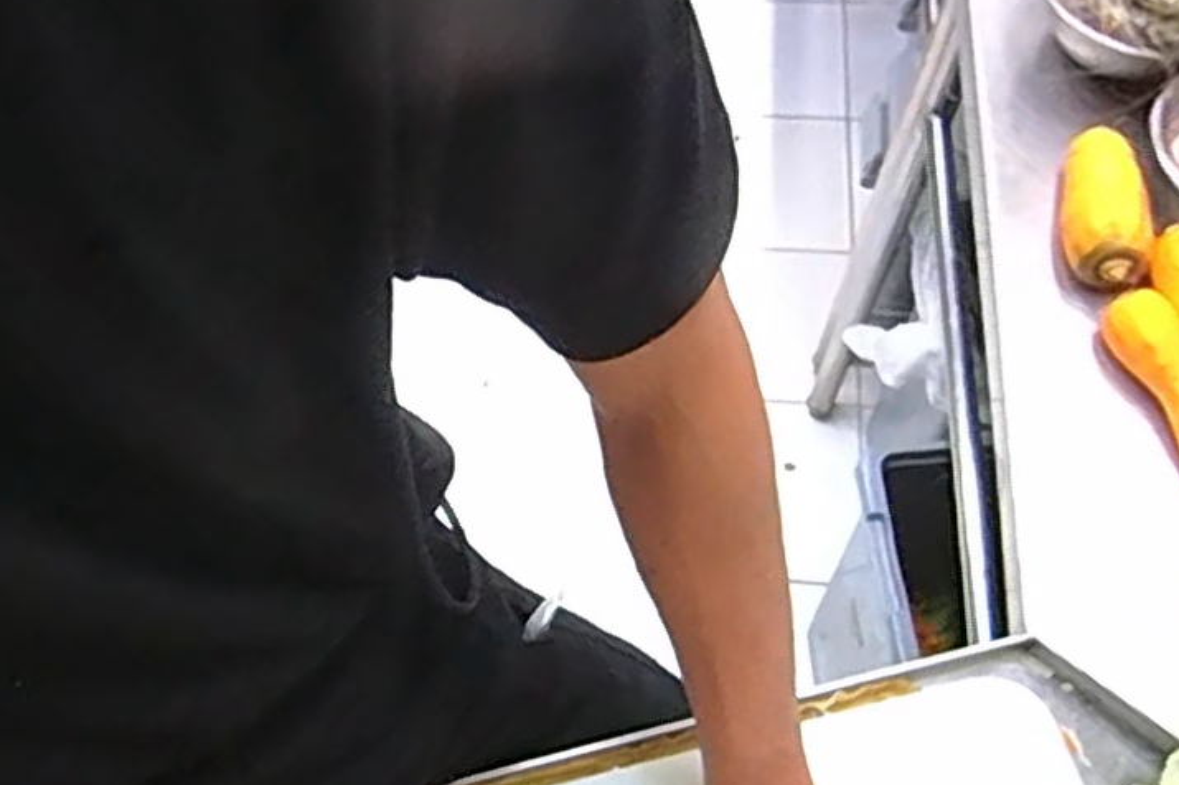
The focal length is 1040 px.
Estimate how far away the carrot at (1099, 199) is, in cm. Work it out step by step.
Edge pixels: (1089, 128), (1115, 293)
True size ≈ 12.3 cm
Size in the image = √((1115 − 1089)² + (293 − 128)²) = 167 px
Distance = focal length × true size / size in the image = 1040 × 12.3 / 167 = 76.6 cm
